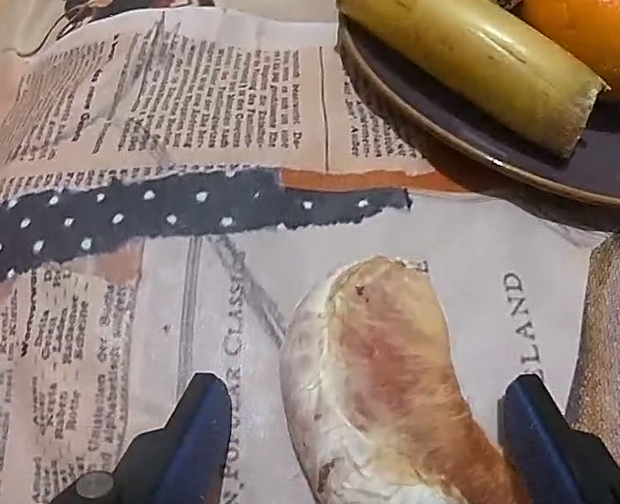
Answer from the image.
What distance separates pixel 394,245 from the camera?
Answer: Maybe 5.8 in.
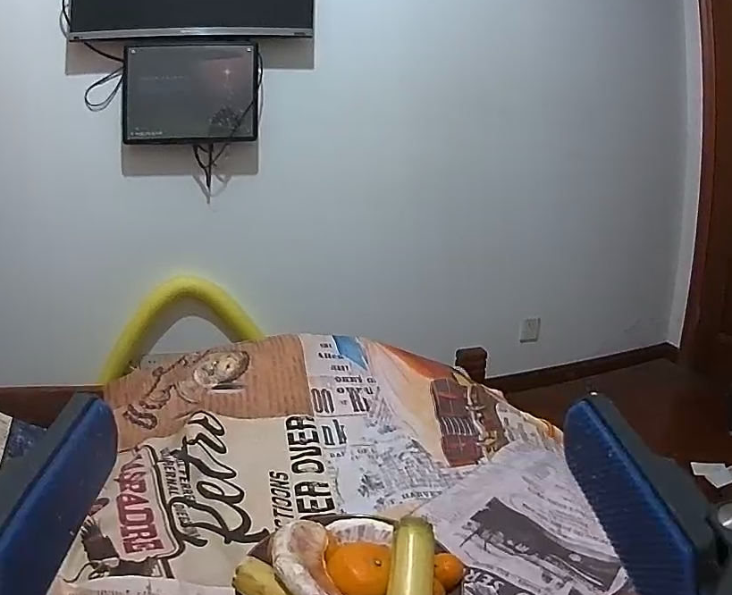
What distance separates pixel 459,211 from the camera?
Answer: Maybe 72.9 in.
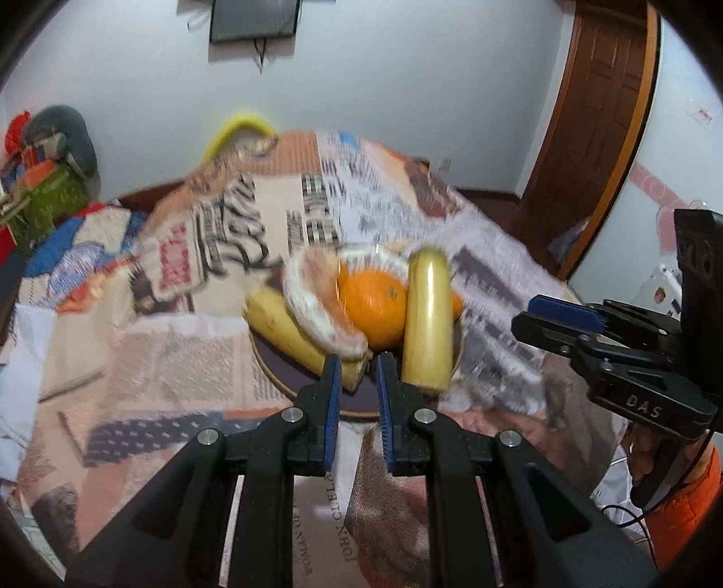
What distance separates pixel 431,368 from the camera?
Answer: Maybe 6.9 in.
